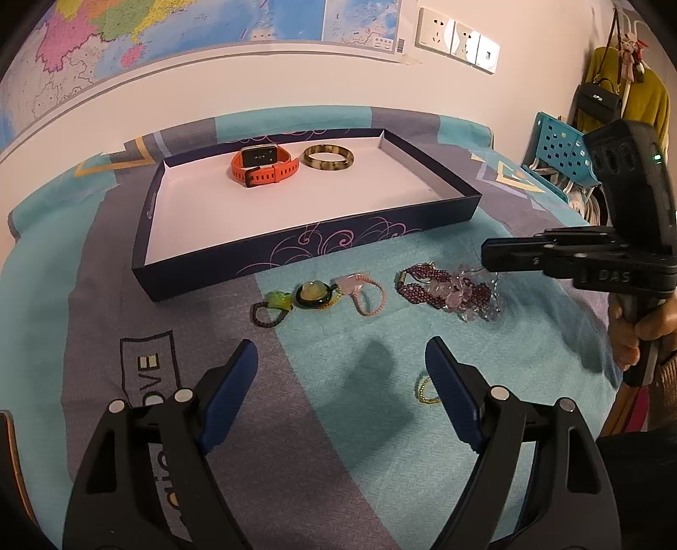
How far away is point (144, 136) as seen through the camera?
9.91 inches

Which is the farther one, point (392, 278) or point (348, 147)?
point (348, 147)

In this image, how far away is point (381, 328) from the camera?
15.3 centimetres

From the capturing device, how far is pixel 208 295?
15.4cm

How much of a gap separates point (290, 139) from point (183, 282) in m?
0.226

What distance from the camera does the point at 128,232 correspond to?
183mm

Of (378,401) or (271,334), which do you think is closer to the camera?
(378,401)

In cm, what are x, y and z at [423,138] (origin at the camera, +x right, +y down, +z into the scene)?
(16.8, -27.1, 46.0)

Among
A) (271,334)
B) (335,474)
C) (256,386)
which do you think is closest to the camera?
(335,474)

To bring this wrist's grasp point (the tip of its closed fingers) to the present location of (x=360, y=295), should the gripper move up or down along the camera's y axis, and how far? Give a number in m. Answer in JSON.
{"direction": "up", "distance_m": 0.020}

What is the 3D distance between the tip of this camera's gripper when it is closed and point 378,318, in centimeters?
3.7

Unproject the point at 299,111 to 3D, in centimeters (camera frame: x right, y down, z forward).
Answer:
(-6.3, -24.6, 34.0)

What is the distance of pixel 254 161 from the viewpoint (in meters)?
0.269

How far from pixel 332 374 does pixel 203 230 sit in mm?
154

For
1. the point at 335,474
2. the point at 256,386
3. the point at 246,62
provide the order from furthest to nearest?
the point at 246,62, the point at 256,386, the point at 335,474

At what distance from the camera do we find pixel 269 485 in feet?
0.284

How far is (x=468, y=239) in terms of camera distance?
0.224 metres

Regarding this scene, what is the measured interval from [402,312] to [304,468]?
0.110 metres

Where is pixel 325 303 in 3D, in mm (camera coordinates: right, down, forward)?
(-9, 18, 156)

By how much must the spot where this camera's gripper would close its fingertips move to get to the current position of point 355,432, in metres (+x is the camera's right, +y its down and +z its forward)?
(0.007, 0.044, -0.020)

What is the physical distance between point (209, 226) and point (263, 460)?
178 mm

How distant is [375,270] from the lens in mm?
184

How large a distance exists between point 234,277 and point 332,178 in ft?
0.520

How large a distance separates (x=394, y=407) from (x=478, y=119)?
674 mm

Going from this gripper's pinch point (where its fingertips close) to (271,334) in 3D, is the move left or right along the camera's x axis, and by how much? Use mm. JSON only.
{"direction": "left", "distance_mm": 39}

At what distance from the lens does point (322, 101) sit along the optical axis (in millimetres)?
356

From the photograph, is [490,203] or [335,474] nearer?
[335,474]
